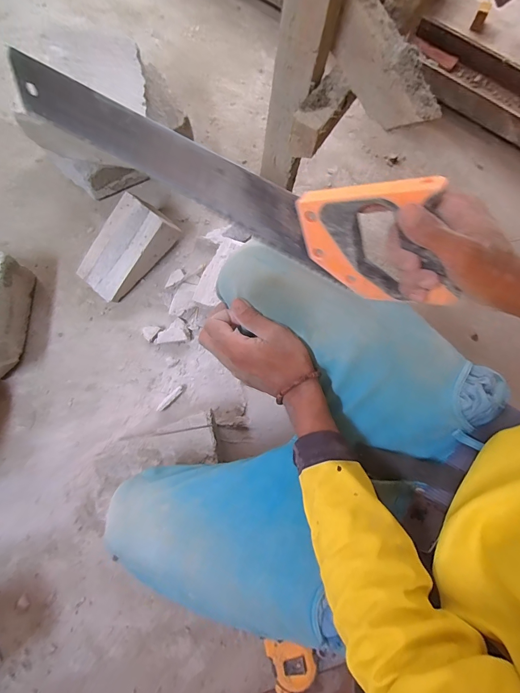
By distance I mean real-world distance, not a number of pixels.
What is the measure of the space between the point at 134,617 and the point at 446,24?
4.465 feet

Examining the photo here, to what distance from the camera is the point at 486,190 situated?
32.05 inches

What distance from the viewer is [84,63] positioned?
2.064ft

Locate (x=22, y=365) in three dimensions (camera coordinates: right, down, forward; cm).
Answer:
(-47.7, 3.8, 71.2)

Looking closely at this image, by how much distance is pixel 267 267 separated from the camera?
1.250 feet

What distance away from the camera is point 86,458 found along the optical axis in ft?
2.169

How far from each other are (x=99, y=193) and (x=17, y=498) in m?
0.632

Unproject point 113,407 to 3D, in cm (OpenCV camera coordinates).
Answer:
(-28.4, 11.9, 68.9)

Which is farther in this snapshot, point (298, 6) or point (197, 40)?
point (197, 40)

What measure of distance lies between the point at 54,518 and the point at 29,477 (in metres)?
0.088

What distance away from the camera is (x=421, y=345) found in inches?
15.08

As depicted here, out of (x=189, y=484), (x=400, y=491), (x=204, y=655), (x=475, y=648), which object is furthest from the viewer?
(x=204, y=655)

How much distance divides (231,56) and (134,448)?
960mm

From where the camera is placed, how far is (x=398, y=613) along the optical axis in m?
0.264

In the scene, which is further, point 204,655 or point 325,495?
point 204,655

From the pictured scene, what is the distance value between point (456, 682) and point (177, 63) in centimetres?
118.3

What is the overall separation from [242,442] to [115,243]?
462mm

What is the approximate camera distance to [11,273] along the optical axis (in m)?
0.679

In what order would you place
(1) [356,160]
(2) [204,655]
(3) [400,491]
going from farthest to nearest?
(1) [356,160]
(2) [204,655]
(3) [400,491]

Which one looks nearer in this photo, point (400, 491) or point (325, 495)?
point (325, 495)

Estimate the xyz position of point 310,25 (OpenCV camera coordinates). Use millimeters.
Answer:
(55, -346, 382)

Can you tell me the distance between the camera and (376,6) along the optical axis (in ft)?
1.243

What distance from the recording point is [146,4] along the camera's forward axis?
92.7 cm
